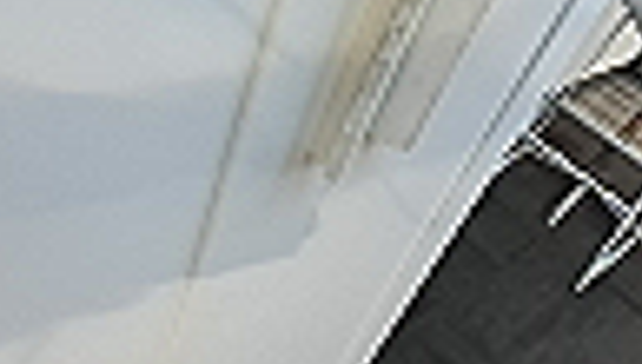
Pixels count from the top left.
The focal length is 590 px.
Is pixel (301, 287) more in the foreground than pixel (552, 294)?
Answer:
yep
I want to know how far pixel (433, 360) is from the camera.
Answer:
1.466m
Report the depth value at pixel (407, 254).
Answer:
0.775m
